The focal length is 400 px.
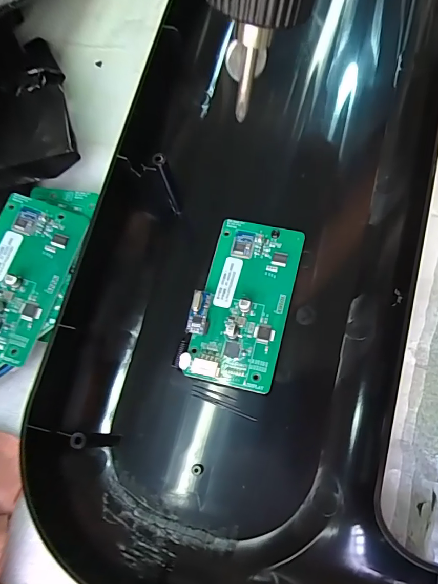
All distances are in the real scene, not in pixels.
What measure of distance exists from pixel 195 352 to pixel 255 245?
70mm

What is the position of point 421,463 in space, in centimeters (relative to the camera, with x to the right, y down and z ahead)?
(10.5, 8.9, 19.5)

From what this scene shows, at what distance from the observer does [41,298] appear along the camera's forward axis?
229 mm

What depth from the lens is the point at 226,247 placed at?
9.23 inches

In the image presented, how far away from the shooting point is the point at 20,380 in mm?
226

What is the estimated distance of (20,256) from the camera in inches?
9.25

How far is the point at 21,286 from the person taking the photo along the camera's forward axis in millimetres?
229

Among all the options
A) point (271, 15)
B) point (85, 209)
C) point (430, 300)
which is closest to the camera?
point (271, 15)

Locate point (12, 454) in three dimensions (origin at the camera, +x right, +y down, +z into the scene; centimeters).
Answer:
(-11.1, 8.8, 20.9)

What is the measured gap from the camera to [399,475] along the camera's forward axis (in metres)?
0.187

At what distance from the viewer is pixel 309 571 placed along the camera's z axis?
0.167 meters

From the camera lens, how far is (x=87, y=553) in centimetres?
16.1

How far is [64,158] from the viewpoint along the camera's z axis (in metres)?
0.253

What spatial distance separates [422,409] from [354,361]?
4.5cm

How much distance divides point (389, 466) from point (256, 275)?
0.399 ft

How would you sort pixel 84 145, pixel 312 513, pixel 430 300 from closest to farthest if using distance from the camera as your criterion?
1. pixel 312 513
2. pixel 430 300
3. pixel 84 145

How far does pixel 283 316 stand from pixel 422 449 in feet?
0.330

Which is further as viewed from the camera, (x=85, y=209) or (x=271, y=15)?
(x=85, y=209)

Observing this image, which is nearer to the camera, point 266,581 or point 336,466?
point 266,581

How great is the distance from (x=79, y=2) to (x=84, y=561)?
1.198ft

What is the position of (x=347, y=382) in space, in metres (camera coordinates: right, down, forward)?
(0.068, 0.049, 0.206)

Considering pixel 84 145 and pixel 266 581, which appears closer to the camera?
pixel 266 581

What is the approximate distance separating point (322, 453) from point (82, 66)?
30.2 centimetres
